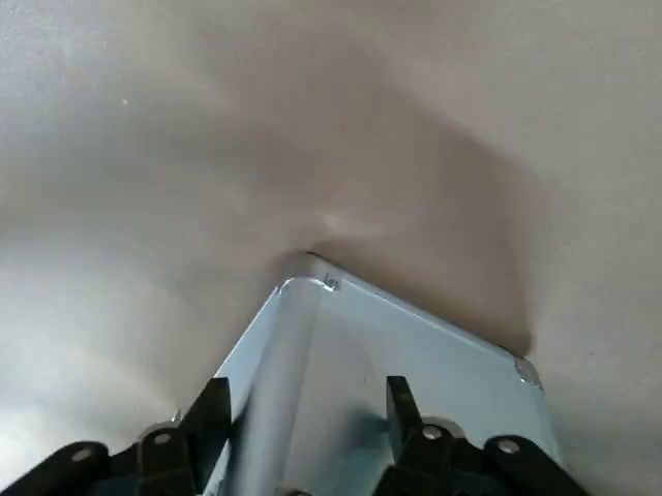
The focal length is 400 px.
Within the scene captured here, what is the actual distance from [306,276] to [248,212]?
4.2 cm

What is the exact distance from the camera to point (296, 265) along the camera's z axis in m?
0.197

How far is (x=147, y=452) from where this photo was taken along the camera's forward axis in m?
0.098

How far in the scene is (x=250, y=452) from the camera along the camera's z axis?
12.4 centimetres

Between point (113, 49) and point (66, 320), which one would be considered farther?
point (66, 320)

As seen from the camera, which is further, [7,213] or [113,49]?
[7,213]

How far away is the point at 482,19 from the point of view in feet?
0.426

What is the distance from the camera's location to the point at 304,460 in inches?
4.96

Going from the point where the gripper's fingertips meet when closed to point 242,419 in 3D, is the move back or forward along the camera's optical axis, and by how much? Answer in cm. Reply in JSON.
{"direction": "back", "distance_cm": 2.0}

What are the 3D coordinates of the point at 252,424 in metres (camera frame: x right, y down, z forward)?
(-0.026, 0.057, 0.131)

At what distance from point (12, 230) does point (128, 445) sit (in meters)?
0.273

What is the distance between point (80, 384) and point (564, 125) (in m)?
0.381

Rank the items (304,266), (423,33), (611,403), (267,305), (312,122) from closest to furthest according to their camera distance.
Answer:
1. (423,33)
2. (312,122)
3. (304,266)
4. (267,305)
5. (611,403)

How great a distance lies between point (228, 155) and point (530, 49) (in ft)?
0.400

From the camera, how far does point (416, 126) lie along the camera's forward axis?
0.156 meters

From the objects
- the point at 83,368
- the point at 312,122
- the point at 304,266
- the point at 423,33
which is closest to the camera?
the point at 423,33

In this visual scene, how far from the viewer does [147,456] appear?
3.81 inches

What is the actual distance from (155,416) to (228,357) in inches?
5.33

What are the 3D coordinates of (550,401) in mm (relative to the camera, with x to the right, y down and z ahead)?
(145, 101, 263)

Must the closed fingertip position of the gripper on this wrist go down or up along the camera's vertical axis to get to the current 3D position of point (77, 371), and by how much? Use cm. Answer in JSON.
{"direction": "down", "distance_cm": 4.2}

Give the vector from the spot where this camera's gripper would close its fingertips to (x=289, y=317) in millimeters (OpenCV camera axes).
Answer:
(-9, -27, 9)

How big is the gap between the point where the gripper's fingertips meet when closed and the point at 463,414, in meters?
0.071

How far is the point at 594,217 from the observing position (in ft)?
0.563

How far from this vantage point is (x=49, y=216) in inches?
8.27

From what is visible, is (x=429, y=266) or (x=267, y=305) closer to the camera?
(x=429, y=266)

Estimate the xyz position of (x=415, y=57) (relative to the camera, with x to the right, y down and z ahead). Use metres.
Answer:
(0.029, -0.068, 0.140)

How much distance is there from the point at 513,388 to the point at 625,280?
0.075 m
